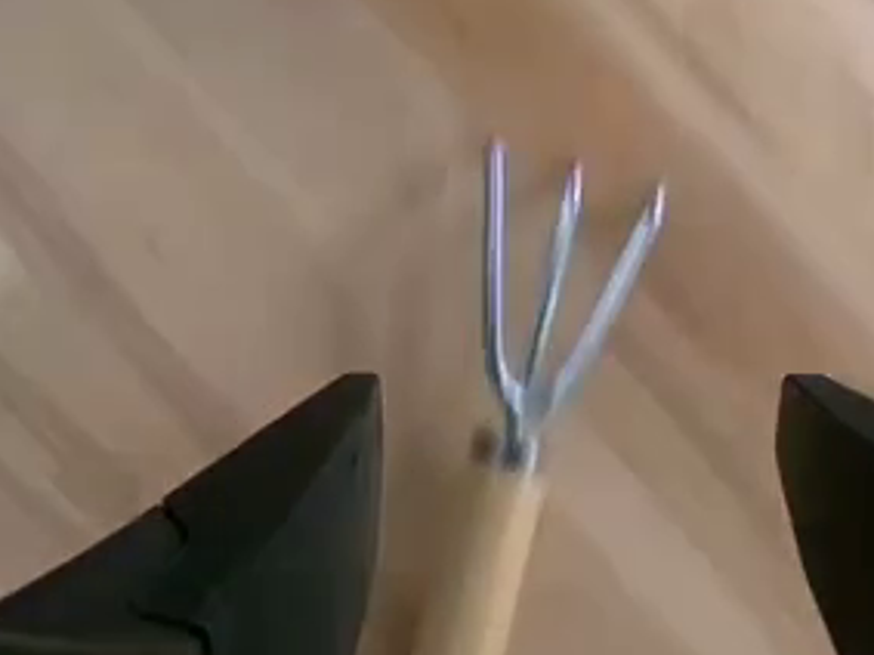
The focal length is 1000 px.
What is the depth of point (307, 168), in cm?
21.5
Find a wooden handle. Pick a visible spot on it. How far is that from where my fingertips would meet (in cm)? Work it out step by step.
Where the fingertips would meet: pixel (600, 407), depth ≈ 10.9 cm
Wooden handle: pixel (467, 625), depth ≈ 18.8 cm
Ahead = object depth - fingertip depth = 18.8 - 10.9 = 7.9 cm
Right of the fingertips ≈ -1.7 cm
Down from the fingertips ≈ 5.5 cm
Distance = sqrt(ahead^2 + right^2 + down^2) = sqrt(7.9^2 + (-1.7)^2 + 5.5^2) = 9.8 cm
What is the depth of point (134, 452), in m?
0.201
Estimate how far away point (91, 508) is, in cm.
19.8
